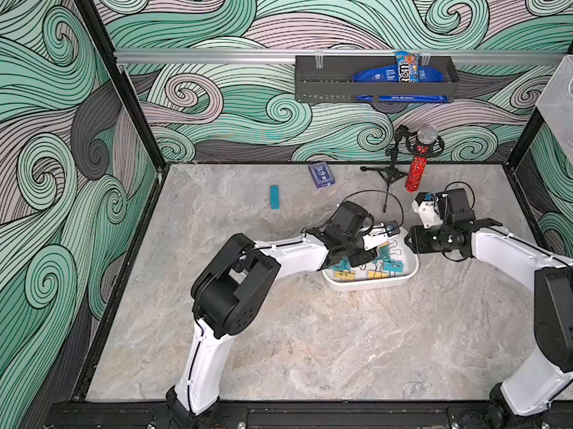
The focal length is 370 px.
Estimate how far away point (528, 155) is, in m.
1.192
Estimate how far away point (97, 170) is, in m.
0.946
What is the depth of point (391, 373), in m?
0.820
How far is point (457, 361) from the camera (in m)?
0.838
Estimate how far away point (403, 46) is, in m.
0.970
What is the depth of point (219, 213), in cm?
111.1
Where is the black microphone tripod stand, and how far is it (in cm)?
(405, 141), 97.2 cm
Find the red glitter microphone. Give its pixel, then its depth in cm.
(427, 136), 92.4 cm
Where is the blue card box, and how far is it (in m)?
(322, 176), 1.180 m
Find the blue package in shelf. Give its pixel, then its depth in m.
(381, 73), 0.949 m
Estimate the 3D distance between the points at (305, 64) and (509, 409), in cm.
86.3
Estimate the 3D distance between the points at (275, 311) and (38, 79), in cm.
71.1
